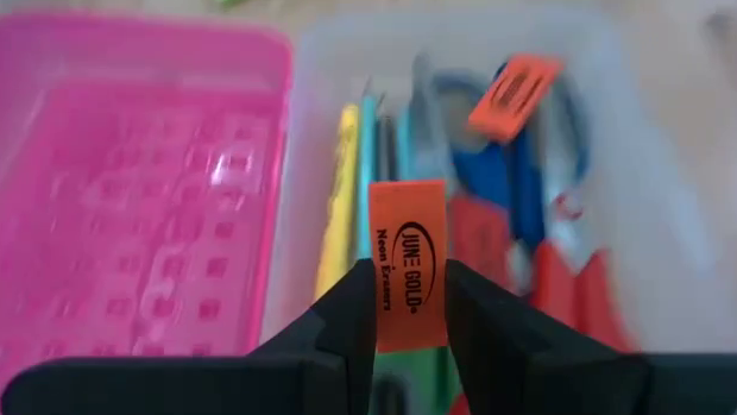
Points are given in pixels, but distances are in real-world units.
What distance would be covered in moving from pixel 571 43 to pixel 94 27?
0.774 ft

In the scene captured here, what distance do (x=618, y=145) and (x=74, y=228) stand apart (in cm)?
24.6

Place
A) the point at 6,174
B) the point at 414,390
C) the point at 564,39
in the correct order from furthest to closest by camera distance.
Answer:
the point at 564,39
the point at 6,174
the point at 414,390

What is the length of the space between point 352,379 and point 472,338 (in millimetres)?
30

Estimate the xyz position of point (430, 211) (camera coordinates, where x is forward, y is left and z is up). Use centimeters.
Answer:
(10.0, -1.6, -0.1)

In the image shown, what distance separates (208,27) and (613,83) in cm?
19.8

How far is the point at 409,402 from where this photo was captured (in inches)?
4.43

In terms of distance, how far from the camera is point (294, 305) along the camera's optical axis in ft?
0.453

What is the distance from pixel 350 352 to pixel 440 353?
2.54 inches

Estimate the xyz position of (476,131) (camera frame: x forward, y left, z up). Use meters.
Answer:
(0.158, -0.045, 0.031)

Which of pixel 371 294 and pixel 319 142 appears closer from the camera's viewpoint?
pixel 371 294

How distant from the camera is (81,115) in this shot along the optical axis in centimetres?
19.5

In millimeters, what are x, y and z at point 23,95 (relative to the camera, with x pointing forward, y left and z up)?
(179, 158, 51)

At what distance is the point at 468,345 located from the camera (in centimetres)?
8.3

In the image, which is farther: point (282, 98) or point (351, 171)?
point (282, 98)

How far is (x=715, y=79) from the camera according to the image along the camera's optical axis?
185 mm

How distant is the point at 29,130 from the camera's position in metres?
0.179

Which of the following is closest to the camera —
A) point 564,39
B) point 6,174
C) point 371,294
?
point 371,294

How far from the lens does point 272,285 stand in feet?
0.427

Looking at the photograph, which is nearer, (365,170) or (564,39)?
(365,170)

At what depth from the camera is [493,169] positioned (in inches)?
6.05

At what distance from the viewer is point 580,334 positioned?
6.4 cm
